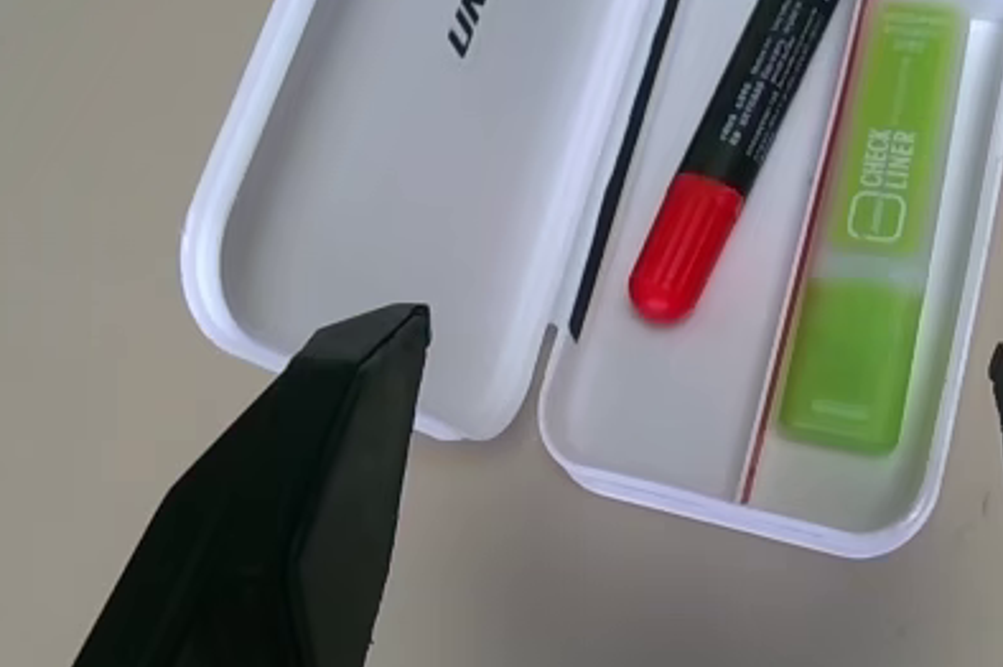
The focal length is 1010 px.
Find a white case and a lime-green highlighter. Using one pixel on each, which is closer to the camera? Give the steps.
White case: at (385, 166), depth ≈ 19.0 cm
Lime-green highlighter: at (851, 362), depth ≈ 21.4 cm
Depths: 19.0 < 21.4
Answer: white case
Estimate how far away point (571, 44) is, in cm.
23.6
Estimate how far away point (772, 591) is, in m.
0.211
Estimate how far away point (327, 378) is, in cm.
9.8
